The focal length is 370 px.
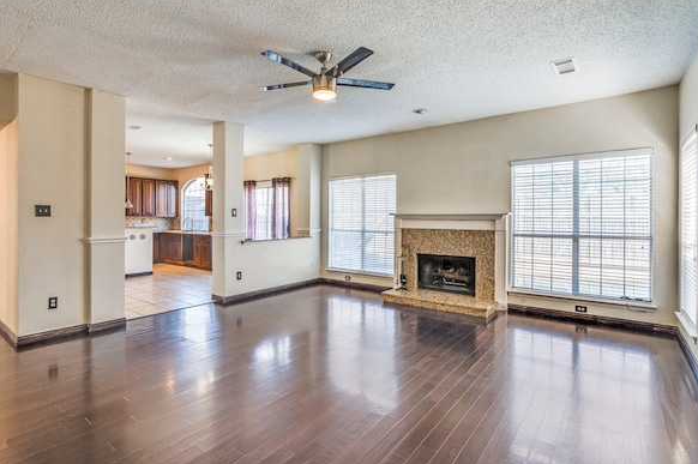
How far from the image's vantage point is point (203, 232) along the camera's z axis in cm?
997

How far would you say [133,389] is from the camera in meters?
2.89

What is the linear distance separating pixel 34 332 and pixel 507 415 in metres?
4.62

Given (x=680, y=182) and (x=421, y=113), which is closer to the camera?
(x=680, y=182)

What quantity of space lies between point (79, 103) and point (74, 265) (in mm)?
1849

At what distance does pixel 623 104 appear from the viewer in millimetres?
4438

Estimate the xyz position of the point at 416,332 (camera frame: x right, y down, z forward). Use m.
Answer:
(0.78, 1.16, 4.34)

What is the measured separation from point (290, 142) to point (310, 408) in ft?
18.2

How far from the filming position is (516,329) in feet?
14.8

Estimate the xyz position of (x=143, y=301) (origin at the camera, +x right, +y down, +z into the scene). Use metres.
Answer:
(-3.23, 1.09, 5.83)

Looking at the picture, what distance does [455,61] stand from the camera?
349 centimetres

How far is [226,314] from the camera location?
201 inches

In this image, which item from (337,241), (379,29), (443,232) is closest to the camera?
(379,29)

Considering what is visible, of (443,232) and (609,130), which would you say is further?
(443,232)

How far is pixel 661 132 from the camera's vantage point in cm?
426

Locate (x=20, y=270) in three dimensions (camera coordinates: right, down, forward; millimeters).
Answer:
(-3406, 396, 3830)

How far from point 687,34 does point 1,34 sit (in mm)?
5454

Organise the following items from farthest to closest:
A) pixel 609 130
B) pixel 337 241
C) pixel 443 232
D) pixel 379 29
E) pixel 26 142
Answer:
pixel 337 241 → pixel 443 232 → pixel 609 130 → pixel 26 142 → pixel 379 29

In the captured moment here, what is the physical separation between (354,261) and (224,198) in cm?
268

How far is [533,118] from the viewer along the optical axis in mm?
5060

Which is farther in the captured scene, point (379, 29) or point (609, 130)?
point (609, 130)

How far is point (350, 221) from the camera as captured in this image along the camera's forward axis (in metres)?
7.16

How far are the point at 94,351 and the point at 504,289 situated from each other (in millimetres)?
5017
